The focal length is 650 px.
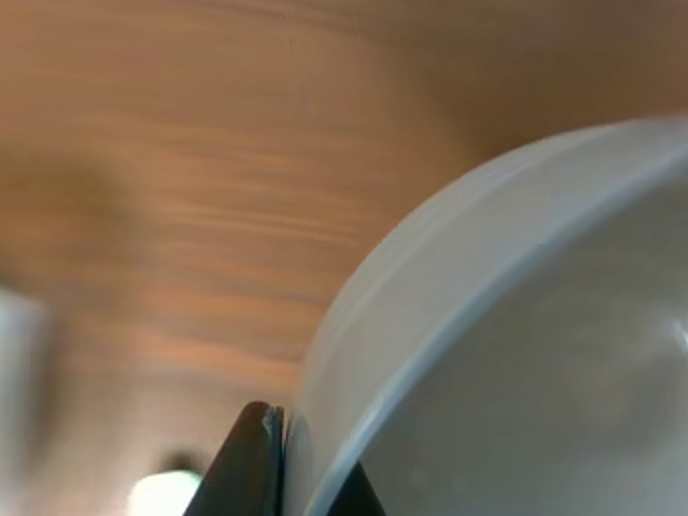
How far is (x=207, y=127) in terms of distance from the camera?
332mm

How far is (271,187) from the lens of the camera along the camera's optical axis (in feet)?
1.088

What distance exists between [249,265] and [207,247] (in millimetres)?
23

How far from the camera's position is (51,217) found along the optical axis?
32.1cm

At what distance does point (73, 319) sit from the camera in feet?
1.043

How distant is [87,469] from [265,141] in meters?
0.185

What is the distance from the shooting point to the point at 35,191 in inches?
12.67

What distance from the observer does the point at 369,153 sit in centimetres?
33.7

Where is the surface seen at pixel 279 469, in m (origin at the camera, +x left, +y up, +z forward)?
(0.009, -0.027, 0.085)

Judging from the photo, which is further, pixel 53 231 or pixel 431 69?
pixel 431 69

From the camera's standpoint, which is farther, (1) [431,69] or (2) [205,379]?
(1) [431,69]

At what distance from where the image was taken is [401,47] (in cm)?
34.4

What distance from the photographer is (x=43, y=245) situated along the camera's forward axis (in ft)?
1.050

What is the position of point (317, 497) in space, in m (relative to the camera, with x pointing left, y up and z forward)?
(0.003, -0.025, 0.069)

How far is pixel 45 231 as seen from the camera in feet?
1.052

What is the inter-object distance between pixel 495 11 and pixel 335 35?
8.7 centimetres

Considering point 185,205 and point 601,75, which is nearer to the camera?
point 185,205

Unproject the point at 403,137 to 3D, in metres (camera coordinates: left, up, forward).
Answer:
(-0.030, 0.063, 0.339)

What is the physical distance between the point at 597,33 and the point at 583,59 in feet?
0.056

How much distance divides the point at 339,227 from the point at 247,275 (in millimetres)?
53

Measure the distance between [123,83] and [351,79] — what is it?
121mm
